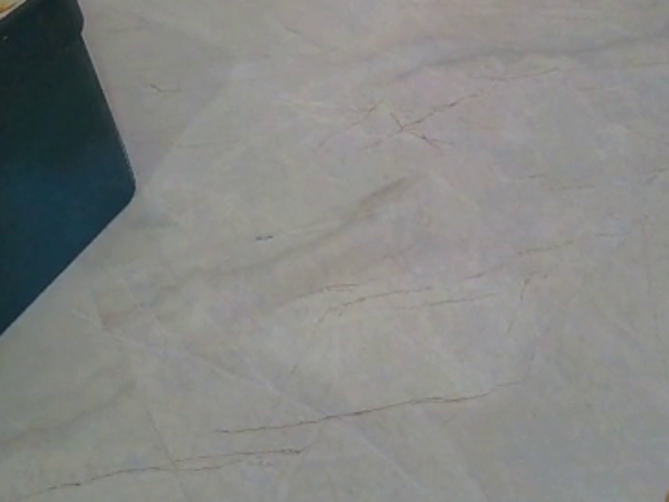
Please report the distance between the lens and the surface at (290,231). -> 8.1 inches
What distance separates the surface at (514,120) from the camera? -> 9.0 inches
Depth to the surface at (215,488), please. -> 6.5 inches
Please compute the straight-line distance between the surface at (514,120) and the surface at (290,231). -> 3.2 inches
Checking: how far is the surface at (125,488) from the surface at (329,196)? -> 3.9 inches
